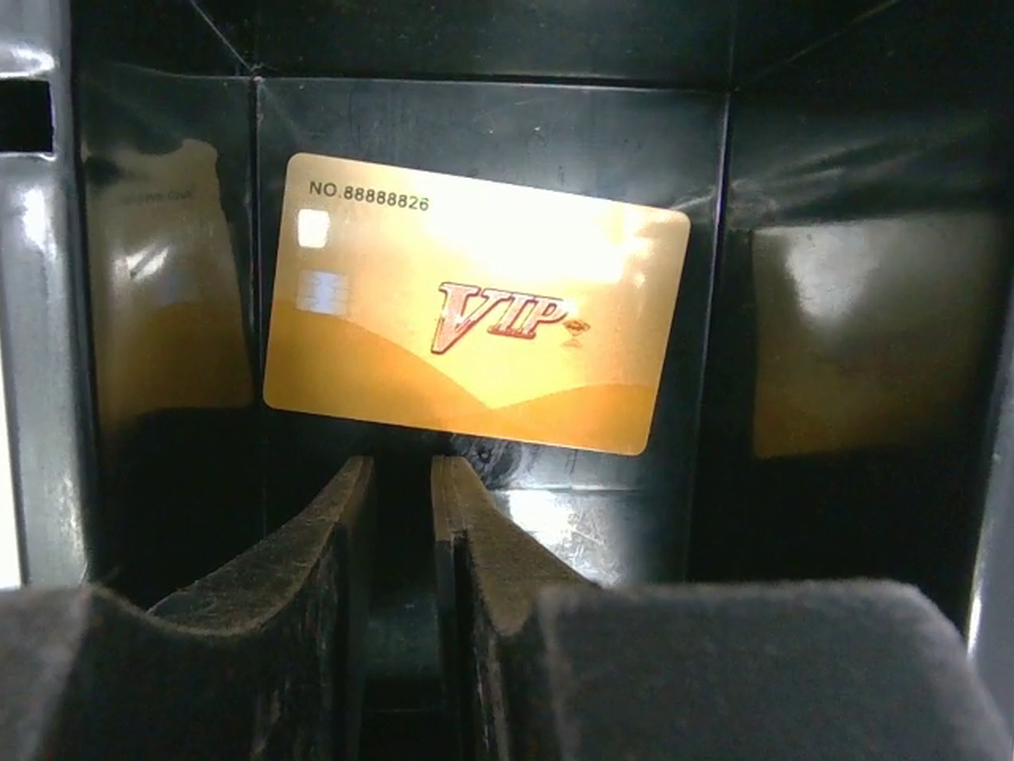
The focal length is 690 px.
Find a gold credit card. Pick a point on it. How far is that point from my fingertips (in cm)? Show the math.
Where the fingertips would meet: pixel (406, 470), depth ~ 14.9 cm
Gold credit card: pixel (476, 294), depth ~ 14.7 cm
Forward = object depth - fingertip depth = 14.7 - 14.9 = -0.2 cm
Right of the fingertips ~ 1.5 cm
Down from the fingertips ~ -3.8 cm
Straight-line distance = sqrt(forward**2 + right**2 + down**2) = sqrt((-0.2)**2 + 1.5**2 + (-3.8)**2) = 4.1 cm
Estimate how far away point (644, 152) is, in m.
0.143
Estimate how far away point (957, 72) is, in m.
0.088
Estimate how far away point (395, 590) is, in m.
0.162
